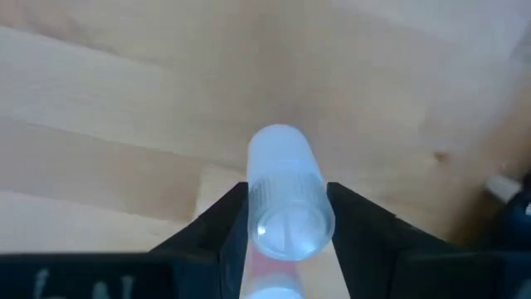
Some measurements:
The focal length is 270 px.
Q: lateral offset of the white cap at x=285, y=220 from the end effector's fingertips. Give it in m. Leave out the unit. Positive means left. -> 0.003
